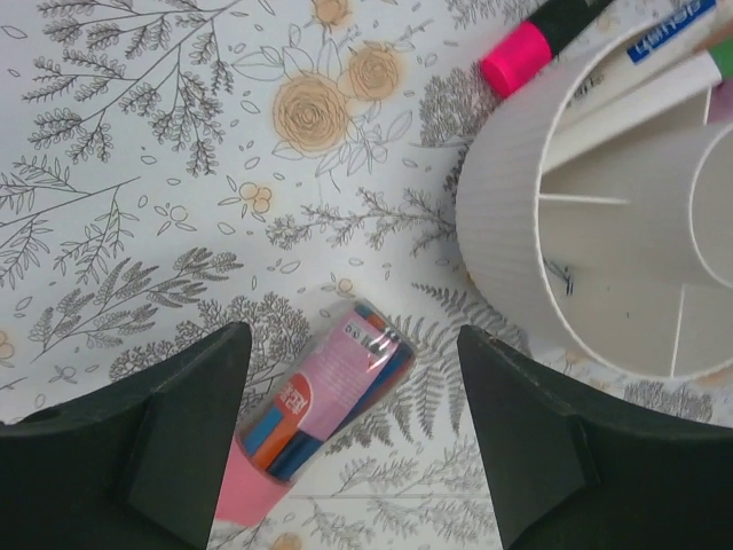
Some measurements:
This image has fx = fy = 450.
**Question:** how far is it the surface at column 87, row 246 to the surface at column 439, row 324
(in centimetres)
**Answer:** around 19.2 centimetres

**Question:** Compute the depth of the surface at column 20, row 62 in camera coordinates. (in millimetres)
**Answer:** around 203 millimetres

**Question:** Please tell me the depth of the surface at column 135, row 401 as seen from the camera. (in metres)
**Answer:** around 0.082 metres

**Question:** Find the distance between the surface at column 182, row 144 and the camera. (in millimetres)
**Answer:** around 223 millimetres

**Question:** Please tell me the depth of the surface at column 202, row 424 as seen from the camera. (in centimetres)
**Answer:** around 10.6 centimetres

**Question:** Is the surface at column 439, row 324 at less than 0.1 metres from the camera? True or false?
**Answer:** false

